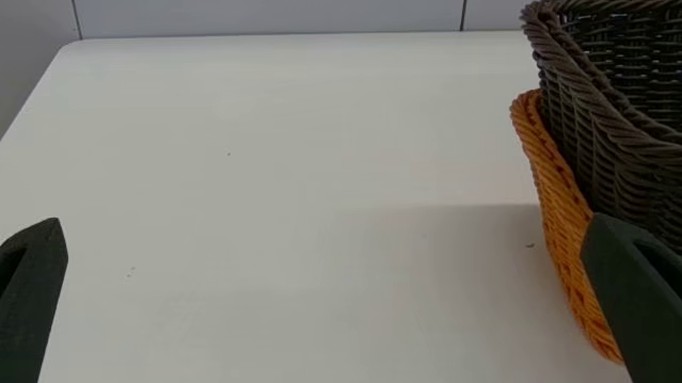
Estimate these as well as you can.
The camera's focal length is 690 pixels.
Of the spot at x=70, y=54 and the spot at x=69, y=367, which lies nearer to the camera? the spot at x=69, y=367
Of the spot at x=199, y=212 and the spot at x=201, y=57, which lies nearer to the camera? the spot at x=199, y=212
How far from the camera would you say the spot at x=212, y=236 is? 45.4 cm
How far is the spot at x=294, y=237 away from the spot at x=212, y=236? 5.4 cm
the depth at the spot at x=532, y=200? 50.2 cm
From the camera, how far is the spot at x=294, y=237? 45.6 cm
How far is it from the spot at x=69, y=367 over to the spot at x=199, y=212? 14.9 cm
